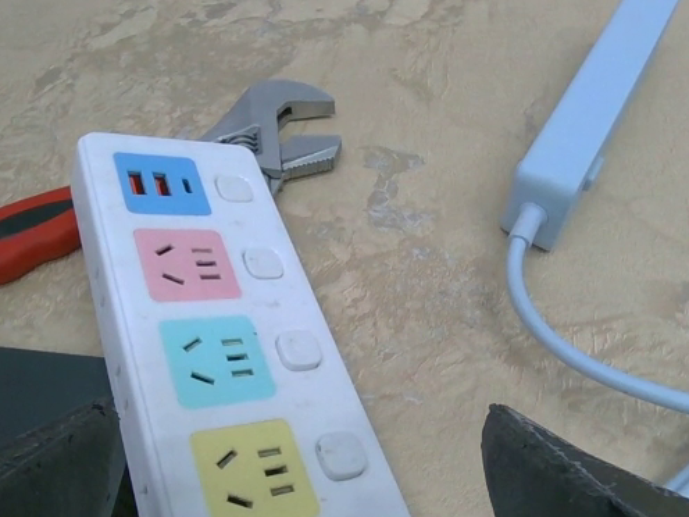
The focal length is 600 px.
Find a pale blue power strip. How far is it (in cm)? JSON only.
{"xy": [561, 164], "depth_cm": 25.0}
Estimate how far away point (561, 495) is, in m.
0.10
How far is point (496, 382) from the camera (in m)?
0.25
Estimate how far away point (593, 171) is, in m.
0.27
